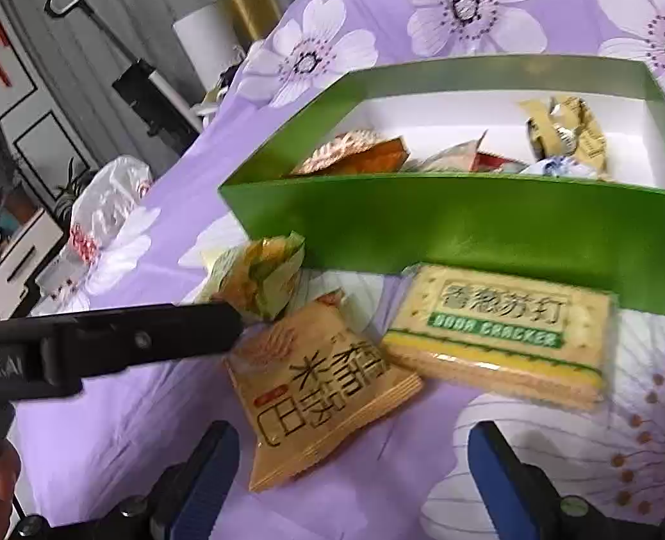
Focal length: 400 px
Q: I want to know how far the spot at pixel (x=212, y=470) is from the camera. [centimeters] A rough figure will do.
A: It's 9 centimeters away.
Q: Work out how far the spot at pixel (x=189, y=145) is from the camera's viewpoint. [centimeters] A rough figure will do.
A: 137 centimeters or so.
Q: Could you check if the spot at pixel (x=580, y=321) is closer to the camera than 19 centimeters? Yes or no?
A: Yes
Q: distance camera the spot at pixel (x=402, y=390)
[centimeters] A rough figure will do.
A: The spot at pixel (x=402, y=390) sits about 15 centimeters away.
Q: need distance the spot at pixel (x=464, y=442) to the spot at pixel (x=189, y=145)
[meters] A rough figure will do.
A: ~1.47 meters
